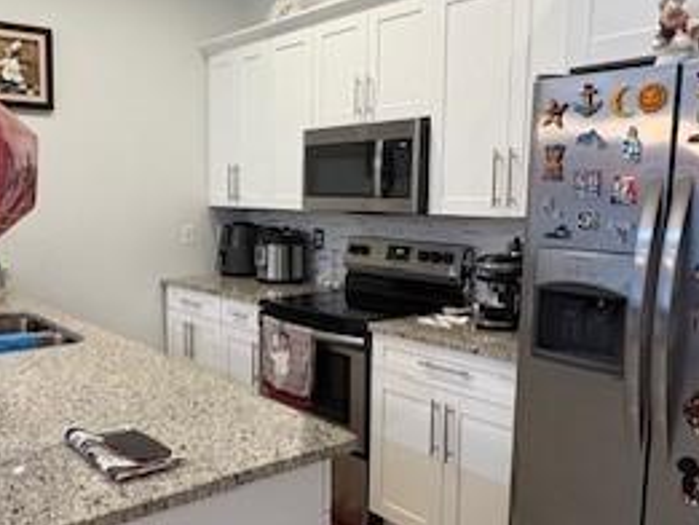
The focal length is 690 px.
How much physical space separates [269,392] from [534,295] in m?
1.57

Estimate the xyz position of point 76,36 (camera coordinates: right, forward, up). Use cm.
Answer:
(-148, 356, 121)

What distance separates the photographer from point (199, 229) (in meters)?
4.22

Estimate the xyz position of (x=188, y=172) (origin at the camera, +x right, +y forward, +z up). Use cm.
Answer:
(-100, 412, 54)

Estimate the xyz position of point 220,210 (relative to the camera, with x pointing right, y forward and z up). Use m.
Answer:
(-0.85, 4.34, 0.33)

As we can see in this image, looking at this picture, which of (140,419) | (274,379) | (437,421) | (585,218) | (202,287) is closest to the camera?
(140,419)

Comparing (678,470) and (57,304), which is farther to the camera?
(57,304)

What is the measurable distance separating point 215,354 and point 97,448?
8.05 ft

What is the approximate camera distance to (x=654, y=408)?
173cm

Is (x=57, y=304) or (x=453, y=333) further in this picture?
(x=57, y=304)

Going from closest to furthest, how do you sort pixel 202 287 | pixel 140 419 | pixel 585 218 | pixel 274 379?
pixel 140 419, pixel 585 218, pixel 274 379, pixel 202 287

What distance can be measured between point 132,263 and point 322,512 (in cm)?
278

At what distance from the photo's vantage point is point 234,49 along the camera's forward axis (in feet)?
12.8

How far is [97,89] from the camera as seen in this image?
3666 millimetres

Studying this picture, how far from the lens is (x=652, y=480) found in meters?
1.76

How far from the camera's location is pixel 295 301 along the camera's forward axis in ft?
10.5

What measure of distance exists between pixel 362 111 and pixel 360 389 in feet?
4.14

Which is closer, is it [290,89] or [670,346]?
[670,346]

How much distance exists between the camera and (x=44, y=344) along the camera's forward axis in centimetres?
217

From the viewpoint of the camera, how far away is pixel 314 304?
322cm

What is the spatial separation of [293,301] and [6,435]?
191cm

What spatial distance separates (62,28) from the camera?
351cm

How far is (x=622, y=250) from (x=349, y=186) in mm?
1606
